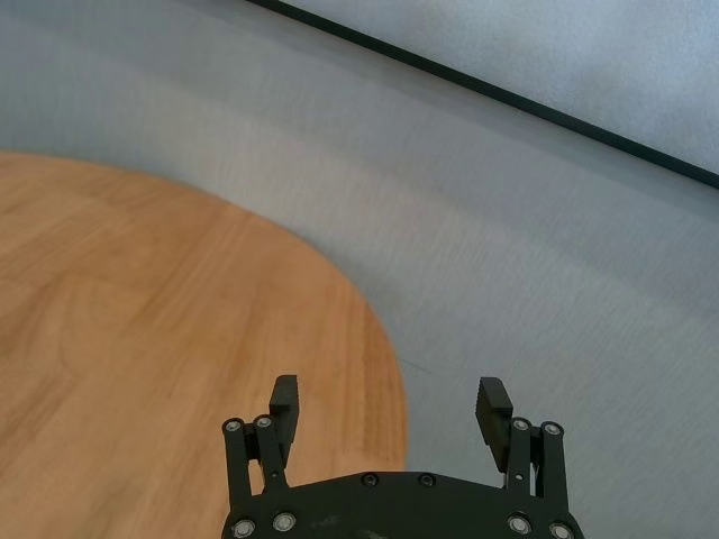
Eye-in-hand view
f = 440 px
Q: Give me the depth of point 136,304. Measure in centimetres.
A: 37 centimetres
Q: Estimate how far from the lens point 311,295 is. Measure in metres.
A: 0.47 metres
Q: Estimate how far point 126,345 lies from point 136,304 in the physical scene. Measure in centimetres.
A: 5 centimetres
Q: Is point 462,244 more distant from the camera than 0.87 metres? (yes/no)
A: no
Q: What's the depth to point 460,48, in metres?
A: 0.44 metres
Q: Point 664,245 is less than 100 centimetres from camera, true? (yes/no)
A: yes
